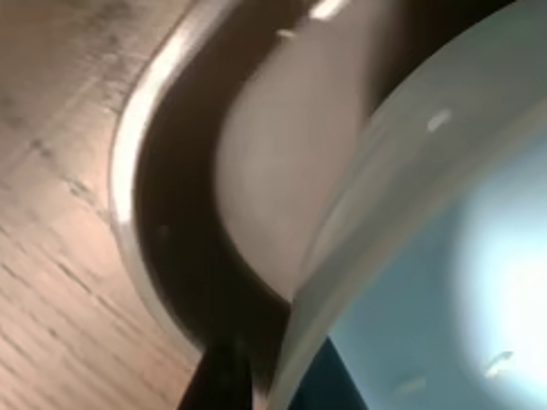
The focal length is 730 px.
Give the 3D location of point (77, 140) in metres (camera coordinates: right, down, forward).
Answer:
(-0.038, -0.013, 0.141)

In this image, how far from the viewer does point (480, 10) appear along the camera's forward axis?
0.114 meters

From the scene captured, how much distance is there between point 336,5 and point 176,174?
46 millimetres

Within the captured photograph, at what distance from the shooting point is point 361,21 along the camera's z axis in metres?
0.119

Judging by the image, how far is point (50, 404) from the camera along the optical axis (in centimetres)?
18.4

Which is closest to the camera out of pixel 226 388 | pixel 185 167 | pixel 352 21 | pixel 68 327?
pixel 226 388

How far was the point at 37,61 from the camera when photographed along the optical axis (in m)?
0.133

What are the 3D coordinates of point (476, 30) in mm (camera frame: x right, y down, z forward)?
(32, -28, 114)

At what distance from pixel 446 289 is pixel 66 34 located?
0.083m

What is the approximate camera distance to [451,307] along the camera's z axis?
137 mm

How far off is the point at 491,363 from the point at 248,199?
5.6 cm

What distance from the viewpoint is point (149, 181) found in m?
0.142

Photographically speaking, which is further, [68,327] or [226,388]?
[68,327]

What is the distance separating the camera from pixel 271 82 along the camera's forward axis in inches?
5.00

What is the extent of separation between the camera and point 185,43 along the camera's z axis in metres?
0.126

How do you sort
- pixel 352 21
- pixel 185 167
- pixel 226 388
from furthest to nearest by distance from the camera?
pixel 185 167, pixel 352 21, pixel 226 388

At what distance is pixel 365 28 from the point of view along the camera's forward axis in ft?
0.390

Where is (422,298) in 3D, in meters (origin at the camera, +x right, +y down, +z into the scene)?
(0.027, 0.017, 0.136)

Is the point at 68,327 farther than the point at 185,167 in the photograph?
Yes

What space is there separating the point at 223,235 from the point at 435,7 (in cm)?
6.1

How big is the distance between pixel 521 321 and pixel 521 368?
1.1cm

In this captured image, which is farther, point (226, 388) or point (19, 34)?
point (19, 34)
